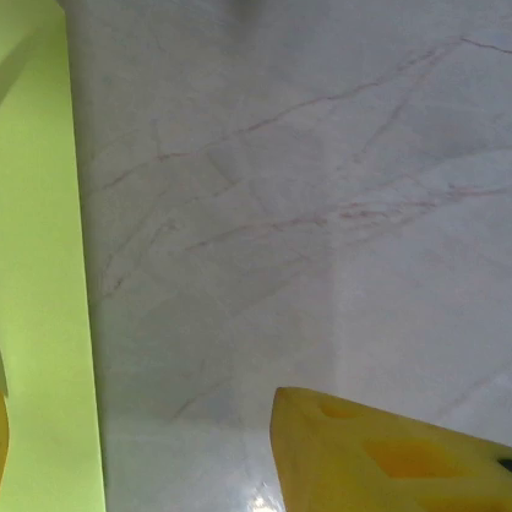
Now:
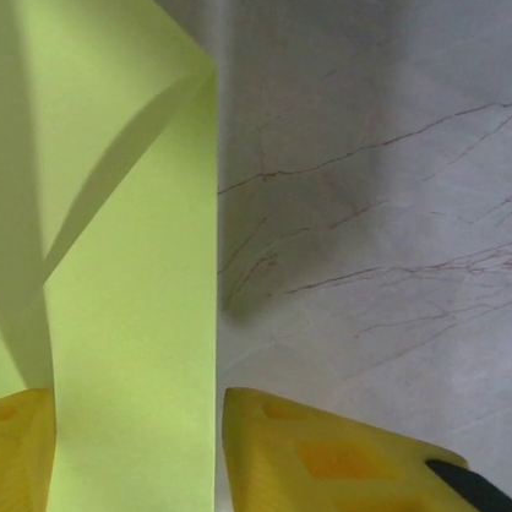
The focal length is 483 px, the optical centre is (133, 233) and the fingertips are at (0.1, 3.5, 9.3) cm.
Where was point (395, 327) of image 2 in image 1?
[267, 270]
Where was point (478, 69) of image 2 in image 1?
[311, 72]
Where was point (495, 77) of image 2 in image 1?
[322, 78]
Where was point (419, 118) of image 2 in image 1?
[273, 109]
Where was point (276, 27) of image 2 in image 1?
[163, 41]
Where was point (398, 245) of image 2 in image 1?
[265, 207]
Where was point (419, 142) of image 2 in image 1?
[274, 127]
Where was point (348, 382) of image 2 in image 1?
[235, 318]
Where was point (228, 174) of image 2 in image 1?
[132, 157]
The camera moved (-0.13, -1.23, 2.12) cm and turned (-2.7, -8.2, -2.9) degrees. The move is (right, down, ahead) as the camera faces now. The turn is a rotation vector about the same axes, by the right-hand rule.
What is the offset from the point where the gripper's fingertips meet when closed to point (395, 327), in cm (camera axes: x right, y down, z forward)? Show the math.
Match in image 1: (267, 270)
Lens distortion: small
Without the rotation = (267, 270) rotated by (2.7, 8.2, 2.9) degrees = (343, 257)
Parallax in y = 257 - 327 = -70 px
Pixels from centre = 257 - 233 = 24 px
Depth = (focal length · move down - pixels from centre · move ahead) / parallax = (483 · (-1.23) - 24 · 2.12) / (-70) = (-594.09 - 50.88) / (-70) = -644.97 / (-70) = 9.2 cm
Right of the camera = (x - centre x) · depth / focal length = (395 - 133) · 9.2 / 483 = 5.0 cm
Down from the camera = (y - centre y) · depth / focal length = (327 - 233) · 9.2 / 483 = 1.8 cm
Offset = (right, down, depth) - fingertips = (5.0, 1.8, 9.2) - (0.1, 3.5, 9.3) = (4.9, -1.7, -0.1) cm
Between the fingers? maybe
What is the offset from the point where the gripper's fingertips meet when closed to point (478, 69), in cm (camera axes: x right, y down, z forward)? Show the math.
Match in image 1: (311, 72)
Lens distortion: small
Without the rotation = (311, 72) rotated by (2.7, 8.2, 2.9) degrees = (408, 46)
Parallax in x = 408 - 478 = -70 px
Pixels from centre = 408 - 133 = 275 px
Depth = (focal length · move right - pixels from centre · move ahead) / parallax = (483 · (-0.13) - 275 · 2.12) / (-70) = (-62.79 - 583) / (-70) = -645.79 / (-70) = 9.2 cm
Right of the camera = (x - centre x) · depth / focal length = (478 - 133) · 9.2 / 483 = 6.6 cm
Down from the camera = (y - centre y) · depth / focal length = (69 - 233) · 9.2 / 483 = -3.1 cm
Offset = (right, down, depth) - fingertips = (6.6, -3.1, 9.2) - (0.1, 3.5, 9.3) = (6.5, -6.6, -0.1) cm
Between the fingers? no
